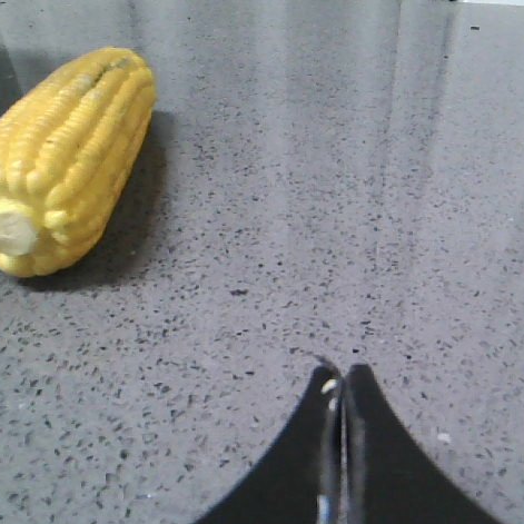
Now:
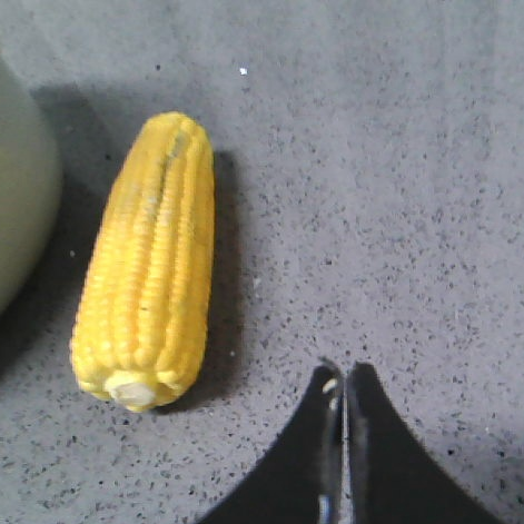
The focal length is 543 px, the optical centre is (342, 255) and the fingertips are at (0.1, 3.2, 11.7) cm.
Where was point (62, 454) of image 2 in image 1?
out of view
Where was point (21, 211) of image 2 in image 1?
out of view
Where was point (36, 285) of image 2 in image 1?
out of view
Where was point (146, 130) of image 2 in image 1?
[94, 51]
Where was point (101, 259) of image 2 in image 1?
[14, 109]
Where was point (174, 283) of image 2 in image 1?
[88, 141]
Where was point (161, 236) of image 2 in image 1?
[86, 104]
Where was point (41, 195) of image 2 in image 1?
out of view
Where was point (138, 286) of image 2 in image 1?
[49, 125]
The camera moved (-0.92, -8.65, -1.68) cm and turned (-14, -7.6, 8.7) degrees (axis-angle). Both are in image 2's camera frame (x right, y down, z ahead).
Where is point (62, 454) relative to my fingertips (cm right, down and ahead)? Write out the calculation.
Same point in image 1: out of view, so can't triangulate
Estimated depth ≈ 21.8 cm
Right of the camera ≈ -11.1 cm
Down from the camera ≈ 7.9 cm
Offset = (right, down, depth) - fingertips = (-11.1, 7.9, 21.8) - (0.1, 3.2, 11.7) = (-11.2, 4.7, 10.1) cm
If I closed now, would that point be between the fingertips? no
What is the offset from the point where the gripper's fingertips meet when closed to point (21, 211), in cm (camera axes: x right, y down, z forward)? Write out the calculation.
Same point in image 1: out of view, so can't triangulate
Estimated depth ≈ 26.6 cm
Right of the camera ≈ -15.5 cm
Down from the camera ≈ -2.1 cm
Offset = (right, down, depth) - fingertips = (-15.5, -2.1, 26.6) - (0.1, 3.2, 11.7) = (-15.6, -5.3, 14.9) cm
If I closed now, would that point be between the fingertips? no
